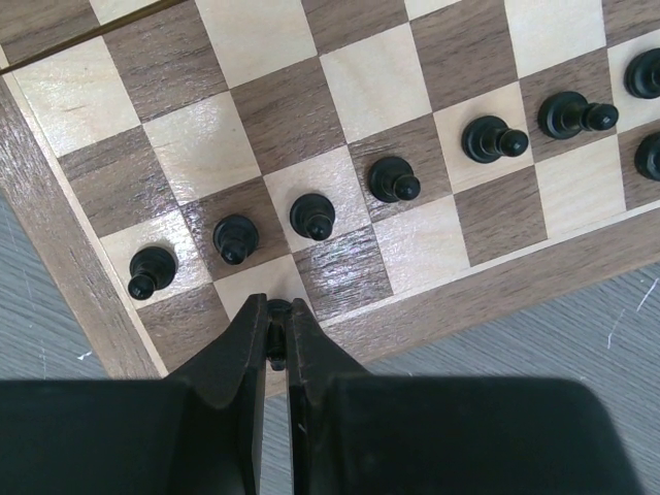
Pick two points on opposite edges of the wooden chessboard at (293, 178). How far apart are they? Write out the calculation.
Actual size: about 21.9 cm
Edge pixels: (7, 199), (632, 155)
Apparent size = sqrt((632 - 7)^2 + (199 - 155)^2) = 627 px
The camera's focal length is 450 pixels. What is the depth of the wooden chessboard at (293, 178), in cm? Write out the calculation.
Depth = focal length * actual size / apparent size = 450 * 21.9 / 627 = 15.7 cm
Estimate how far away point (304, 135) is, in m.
0.15
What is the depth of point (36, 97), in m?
0.14
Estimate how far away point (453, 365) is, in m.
0.21
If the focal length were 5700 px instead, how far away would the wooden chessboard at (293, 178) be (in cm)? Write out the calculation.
Depth = focal length * actual size / apparent size = 5700 * 21.9 / 627 = 199.1 cm
